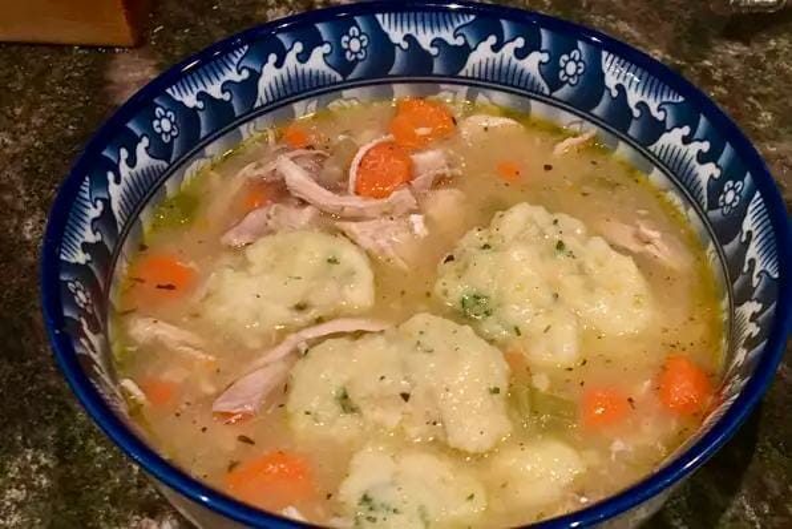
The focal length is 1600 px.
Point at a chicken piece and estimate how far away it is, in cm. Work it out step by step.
Location: (279, 367)
Edge pixels: (213, 411), (370, 319)
Apparent size = sqrt((370 - 213)**2 + (411 - 319)**2) = 182 px
True size ~ 4.4 cm
Distance from the camera = focal length * true size / apparent size = 1600 * 4.4 / 182 = 38.7 cm
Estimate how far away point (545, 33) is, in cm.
44.5
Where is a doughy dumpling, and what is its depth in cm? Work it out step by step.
Location: (403, 386)
Edge pixels: (289, 386), (506, 386)
Apparent size = 506 - 289 = 217 px
True size ~ 5.2 cm
Distance from the camera = focal length * true size / apparent size = 1600 * 5.2 / 217 = 38.3 cm
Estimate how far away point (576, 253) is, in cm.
41.0
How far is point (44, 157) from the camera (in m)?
0.50
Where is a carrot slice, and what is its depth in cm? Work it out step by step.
Location: (273, 480)
Edge pixels: (226, 483), (312, 479)
Apparent size = sqrt((312 - 226)**2 + (483 - 479)**2) = 86 px
True size ~ 2.0 cm
Distance from the camera = focal length * true size / apparent size = 1600 * 2.0 / 86 = 37.2 cm
